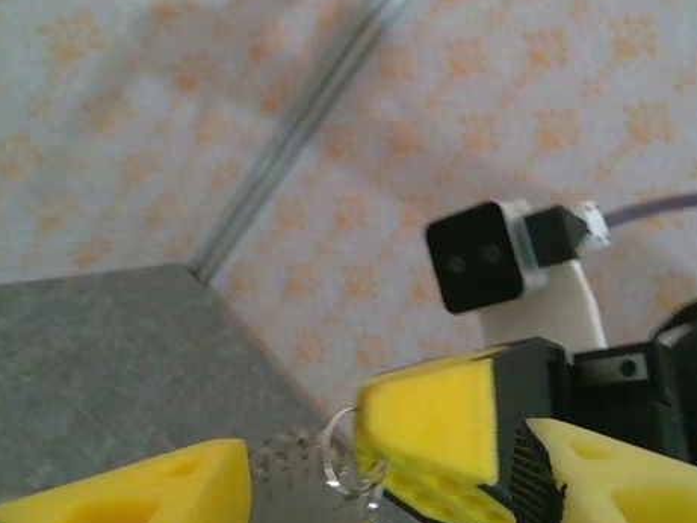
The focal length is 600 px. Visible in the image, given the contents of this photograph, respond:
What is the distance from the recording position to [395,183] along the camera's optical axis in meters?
0.761

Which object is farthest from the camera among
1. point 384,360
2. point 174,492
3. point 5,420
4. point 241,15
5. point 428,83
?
point 384,360

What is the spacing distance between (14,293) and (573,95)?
64.3cm

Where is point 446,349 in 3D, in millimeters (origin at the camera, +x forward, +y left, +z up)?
(748, -124, -110)

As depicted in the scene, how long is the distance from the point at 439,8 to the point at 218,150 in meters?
0.325

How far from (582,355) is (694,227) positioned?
0.489 meters

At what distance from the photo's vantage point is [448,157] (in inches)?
28.57

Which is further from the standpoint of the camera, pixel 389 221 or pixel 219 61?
pixel 389 221

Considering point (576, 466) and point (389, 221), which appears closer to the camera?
point (576, 466)

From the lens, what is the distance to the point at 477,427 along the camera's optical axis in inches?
6.40

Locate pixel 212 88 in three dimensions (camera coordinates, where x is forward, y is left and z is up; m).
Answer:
(0.652, 0.150, 0.191)

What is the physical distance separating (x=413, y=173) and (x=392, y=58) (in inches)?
5.92

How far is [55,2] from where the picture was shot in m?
0.457

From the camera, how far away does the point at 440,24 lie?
0.715 metres

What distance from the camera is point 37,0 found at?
446 mm

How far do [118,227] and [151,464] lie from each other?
67.8 centimetres

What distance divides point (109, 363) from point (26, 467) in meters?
0.152

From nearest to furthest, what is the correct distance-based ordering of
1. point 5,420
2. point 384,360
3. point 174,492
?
point 174,492
point 5,420
point 384,360

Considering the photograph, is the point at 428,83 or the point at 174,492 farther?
the point at 428,83

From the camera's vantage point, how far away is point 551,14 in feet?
2.149

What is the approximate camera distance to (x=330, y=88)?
0.767 meters

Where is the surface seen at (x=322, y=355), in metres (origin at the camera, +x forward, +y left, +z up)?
(0.833, 0.035, -0.130)

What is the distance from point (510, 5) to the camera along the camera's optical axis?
67.5 centimetres
